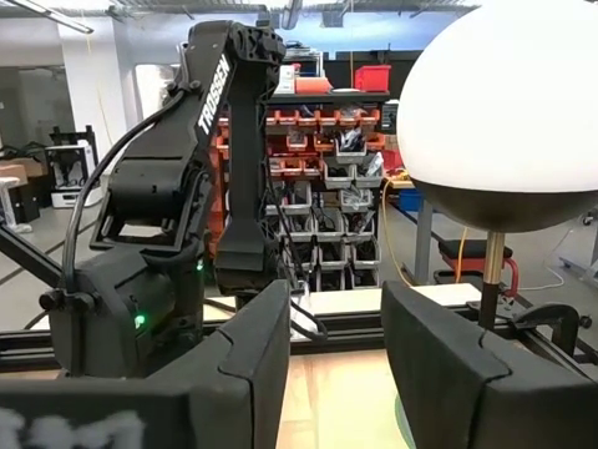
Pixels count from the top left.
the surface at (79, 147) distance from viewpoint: 4.75 meters
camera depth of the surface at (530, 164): 0.29 meters
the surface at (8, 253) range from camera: 0.47 meters
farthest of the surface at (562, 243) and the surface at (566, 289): the surface at (562, 243)
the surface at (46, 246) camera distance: 3.47 meters
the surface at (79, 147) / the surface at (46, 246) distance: 1.74 meters
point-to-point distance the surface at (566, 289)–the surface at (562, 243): 0.87 meters
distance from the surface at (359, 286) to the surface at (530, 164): 2.04 meters
